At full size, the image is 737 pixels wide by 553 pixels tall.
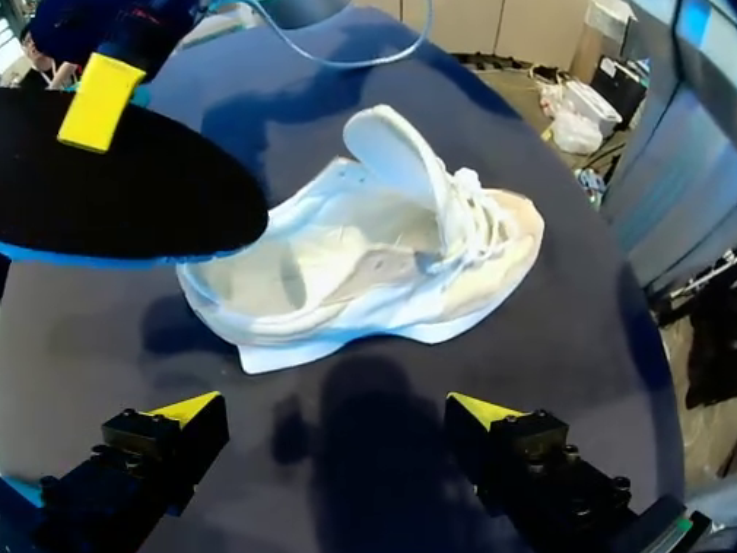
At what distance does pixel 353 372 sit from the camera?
0.236 m

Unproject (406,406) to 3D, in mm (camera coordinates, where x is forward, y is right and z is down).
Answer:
(224, 31, 100)

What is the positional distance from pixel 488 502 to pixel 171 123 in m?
0.190

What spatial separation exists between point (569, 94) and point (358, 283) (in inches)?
92.05

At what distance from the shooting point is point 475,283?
213 mm

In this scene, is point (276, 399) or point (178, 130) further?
point (276, 399)

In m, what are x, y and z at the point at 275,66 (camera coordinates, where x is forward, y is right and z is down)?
(0.480, -0.170, -0.412)

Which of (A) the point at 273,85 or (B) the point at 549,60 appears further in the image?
(B) the point at 549,60

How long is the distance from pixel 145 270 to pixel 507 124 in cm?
51.3

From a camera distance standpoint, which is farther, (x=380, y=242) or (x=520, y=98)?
(x=520, y=98)

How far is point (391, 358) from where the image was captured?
0.241 metres

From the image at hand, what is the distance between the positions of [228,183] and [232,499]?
0.235 m

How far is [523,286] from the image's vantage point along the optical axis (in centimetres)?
26.9

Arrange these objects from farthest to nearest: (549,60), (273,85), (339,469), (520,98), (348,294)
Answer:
(549,60) > (520,98) > (273,85) > (339,469) > (348,294)

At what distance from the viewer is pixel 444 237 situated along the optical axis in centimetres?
14.1

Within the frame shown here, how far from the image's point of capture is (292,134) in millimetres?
368

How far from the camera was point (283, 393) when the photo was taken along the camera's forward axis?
0.227m

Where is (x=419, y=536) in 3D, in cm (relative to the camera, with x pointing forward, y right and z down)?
(17.4, 4.6, 19.9)

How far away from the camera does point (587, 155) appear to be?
4.844ft

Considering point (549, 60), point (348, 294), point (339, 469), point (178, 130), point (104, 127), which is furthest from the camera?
point (549, 60)

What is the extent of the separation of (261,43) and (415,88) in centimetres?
44.4

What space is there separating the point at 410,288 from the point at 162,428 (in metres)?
0.148

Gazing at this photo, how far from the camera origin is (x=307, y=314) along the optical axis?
16.6cm
